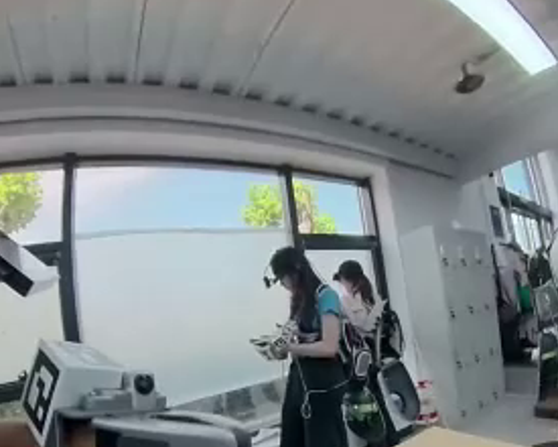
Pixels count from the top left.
point (406, 175) observed depth:
3.1m
point (398, 57) observed depth:
2.0m
point (132, 330) observed depth:
2.0m
point (423, 169) observed depth:
3.2m
point (317, 212) observed depth:
2.9m
point (289, 118) observed depth:
2.5m
point (134, 179) distance from lens:
2.4m
straight-line distance point (317, 212) to point (406, 175):
1.0m
